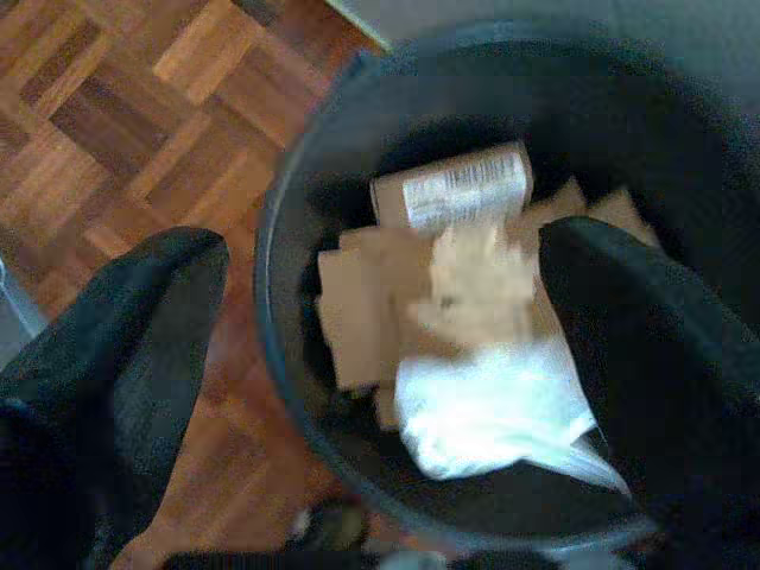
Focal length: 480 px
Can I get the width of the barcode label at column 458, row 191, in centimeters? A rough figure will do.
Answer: 4 cm
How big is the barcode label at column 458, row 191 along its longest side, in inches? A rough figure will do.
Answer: 4 in
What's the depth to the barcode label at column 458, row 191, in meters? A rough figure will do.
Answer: 0.35 m
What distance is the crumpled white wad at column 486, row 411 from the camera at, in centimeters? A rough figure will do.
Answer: 30 cm
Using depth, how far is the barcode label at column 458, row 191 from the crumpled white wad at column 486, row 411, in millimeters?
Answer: 157 mm
